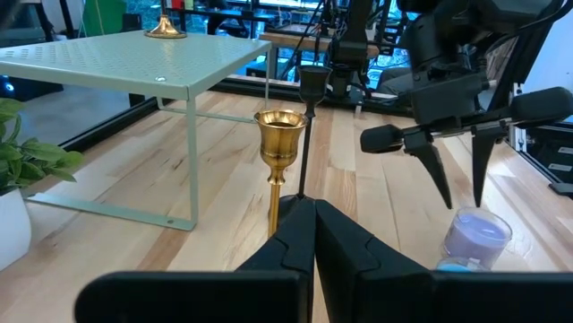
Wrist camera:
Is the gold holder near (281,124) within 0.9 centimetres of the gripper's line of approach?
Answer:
no
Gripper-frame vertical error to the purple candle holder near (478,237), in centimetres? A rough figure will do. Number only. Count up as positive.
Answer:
-12
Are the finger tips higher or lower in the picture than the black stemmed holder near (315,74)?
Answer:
lower
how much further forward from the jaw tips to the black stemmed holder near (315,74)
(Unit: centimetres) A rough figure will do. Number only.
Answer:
18
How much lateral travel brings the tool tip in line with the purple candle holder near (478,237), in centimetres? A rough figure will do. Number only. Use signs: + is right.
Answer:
19
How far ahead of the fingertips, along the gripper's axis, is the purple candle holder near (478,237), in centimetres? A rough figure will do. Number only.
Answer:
16
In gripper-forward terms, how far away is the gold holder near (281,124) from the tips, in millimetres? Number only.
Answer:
86
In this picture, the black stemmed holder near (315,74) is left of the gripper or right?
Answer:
right
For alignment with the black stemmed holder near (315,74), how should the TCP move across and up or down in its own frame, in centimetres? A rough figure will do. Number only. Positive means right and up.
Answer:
1, 4
